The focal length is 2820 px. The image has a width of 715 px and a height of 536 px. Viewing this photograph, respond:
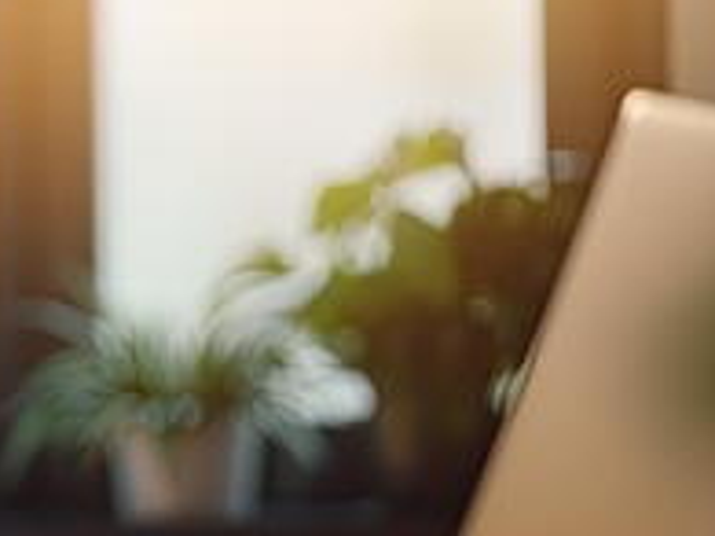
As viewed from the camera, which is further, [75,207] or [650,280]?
[75,207]

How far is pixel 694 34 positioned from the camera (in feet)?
9.94

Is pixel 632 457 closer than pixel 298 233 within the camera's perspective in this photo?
Yes

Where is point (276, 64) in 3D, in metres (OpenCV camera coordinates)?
(-0.09, -0.24, 3.30)

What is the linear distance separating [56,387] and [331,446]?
1.07 feet

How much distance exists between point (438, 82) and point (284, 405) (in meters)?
0.43

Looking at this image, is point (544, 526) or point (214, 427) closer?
point (544, 526)

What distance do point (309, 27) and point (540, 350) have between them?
2.38 m

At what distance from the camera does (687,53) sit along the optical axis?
3.03 meters

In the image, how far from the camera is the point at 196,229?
3313mm

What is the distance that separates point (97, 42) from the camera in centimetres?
330

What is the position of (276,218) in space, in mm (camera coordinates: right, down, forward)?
(-94, -58, 3296)

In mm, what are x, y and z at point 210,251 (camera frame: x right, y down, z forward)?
(-172, -19, 3308)

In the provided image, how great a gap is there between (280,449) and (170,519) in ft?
0.80

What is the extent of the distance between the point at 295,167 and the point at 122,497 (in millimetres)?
434

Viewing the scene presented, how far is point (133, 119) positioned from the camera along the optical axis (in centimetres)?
331

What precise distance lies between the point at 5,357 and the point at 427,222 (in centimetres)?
57

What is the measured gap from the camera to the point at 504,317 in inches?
120

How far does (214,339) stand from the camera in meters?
3.11

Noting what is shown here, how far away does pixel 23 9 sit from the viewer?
3.30 meters

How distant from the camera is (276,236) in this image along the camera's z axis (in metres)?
3.29
